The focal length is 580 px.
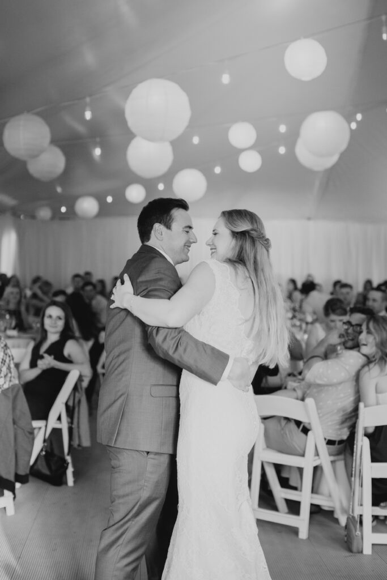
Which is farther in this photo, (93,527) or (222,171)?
(222,171)

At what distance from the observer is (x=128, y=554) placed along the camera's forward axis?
1.98 metres

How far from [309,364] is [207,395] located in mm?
2088

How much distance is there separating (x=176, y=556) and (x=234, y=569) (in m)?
0.20

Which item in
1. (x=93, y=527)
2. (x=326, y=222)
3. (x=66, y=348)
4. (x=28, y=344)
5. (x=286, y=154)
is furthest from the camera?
(x=326, y=222)

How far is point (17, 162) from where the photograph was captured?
8484 millimetres

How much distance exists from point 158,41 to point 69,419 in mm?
3718

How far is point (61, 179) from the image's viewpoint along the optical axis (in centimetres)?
1004

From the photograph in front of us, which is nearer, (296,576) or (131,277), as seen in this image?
(131,277)

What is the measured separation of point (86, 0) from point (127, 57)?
128 centimetres

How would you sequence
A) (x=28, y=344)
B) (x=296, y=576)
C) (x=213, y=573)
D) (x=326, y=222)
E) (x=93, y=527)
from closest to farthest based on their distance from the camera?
(x=213, y=573) < (x=296, y=576) < (x=93, y=527) < (x=28, y=344) < (x=326, y=222)

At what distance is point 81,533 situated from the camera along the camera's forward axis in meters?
2.97

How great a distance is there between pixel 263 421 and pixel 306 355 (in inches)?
65.5

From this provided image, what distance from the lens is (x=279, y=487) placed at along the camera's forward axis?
325 centimetres

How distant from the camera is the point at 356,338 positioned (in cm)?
346

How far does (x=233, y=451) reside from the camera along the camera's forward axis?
1.97 metres

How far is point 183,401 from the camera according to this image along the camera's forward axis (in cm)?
200

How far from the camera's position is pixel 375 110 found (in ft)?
25.8

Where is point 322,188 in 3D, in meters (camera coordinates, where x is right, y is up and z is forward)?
(2.61, 2.04, 11.67)

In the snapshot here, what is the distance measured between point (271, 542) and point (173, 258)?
1.63 metres

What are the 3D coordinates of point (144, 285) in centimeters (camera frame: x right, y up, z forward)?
(-17, 1, 200)

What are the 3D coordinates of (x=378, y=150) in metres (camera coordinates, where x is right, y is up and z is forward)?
(2.79, 2.10, 8.72)

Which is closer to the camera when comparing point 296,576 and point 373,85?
point 296,576
